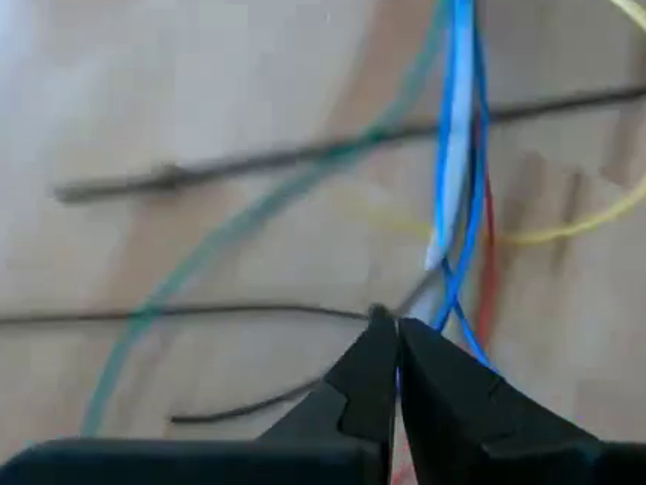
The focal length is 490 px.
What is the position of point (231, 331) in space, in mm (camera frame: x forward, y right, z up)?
(187, -34, -34)

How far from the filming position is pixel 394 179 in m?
0.202

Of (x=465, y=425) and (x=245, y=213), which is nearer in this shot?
(x=465, y=425)

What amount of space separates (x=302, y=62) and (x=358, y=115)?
0.035 m

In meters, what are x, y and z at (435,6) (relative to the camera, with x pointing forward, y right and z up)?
(0.223, 0.052, 0.108)

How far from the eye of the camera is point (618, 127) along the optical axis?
206 mm

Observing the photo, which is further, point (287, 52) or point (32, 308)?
point (287, 52)

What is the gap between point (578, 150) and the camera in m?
0.204

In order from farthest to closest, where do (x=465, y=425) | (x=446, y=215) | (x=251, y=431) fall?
(x=446, y=215), (x=251, y=431), (x=465, y=425)

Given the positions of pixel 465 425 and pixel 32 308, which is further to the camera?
pixel 32 308

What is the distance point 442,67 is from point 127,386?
0.602 ft

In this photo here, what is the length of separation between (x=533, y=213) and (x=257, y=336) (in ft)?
0.398

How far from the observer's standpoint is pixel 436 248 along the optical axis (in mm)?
194

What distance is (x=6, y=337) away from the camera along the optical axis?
0.615 feet

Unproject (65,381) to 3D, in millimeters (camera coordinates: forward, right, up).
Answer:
(183, -95, -51)

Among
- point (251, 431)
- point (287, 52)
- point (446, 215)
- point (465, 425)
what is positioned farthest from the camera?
point (287, 52)

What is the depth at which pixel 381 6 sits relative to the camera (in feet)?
0.735

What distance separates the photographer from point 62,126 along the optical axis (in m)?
0.210

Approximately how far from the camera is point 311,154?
20.5cm

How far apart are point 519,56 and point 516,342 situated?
126mm

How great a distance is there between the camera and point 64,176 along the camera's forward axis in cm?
20.4

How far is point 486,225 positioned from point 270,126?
0.324ft

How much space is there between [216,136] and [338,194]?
57 millimetres
